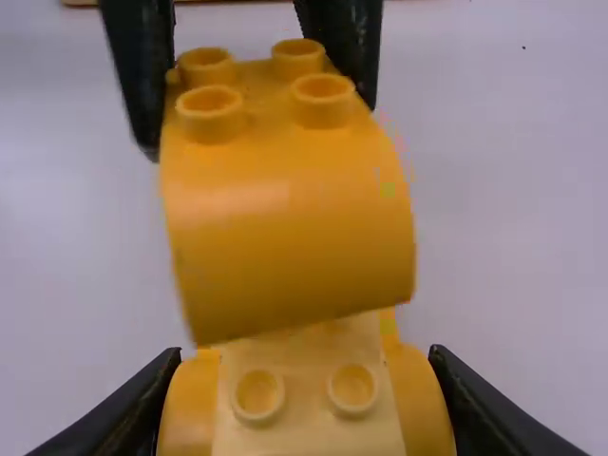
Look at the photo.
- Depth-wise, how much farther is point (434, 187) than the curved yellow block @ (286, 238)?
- 0.108 metres
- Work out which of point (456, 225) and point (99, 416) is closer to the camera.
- Point (99, 416)
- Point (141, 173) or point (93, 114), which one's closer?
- Point (141, 173)
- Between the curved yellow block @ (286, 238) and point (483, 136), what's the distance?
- 0.170 metres
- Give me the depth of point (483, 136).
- 0.186 metres
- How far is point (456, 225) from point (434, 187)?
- 0.023 metres
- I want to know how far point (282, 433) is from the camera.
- 0.061 metres
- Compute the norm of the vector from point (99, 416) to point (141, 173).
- 0.126 metres
